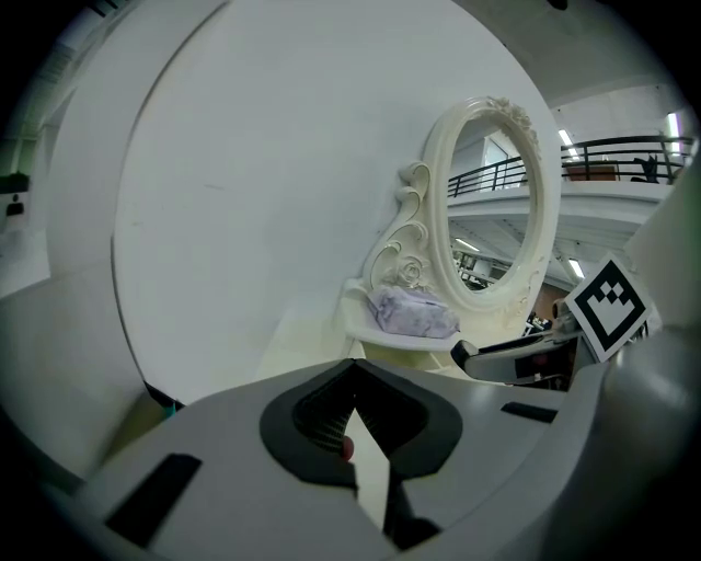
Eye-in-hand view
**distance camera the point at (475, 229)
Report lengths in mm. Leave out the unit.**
3825

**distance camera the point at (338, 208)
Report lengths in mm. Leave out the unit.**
334

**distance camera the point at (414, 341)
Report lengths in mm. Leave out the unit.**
259

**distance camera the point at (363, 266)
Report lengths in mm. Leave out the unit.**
375

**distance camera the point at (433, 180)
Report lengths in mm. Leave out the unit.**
294

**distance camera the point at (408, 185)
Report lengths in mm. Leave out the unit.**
334

